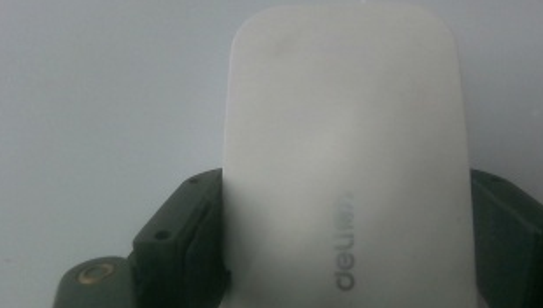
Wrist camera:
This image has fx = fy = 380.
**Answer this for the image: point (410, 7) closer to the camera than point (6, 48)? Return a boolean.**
True

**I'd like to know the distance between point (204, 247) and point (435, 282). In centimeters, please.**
5.2 cm.

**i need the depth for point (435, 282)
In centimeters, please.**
8.2 cm.

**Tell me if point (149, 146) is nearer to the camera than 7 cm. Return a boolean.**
False

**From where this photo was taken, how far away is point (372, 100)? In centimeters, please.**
9.5 cm.

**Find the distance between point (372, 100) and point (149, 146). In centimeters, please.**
7.5 cm.

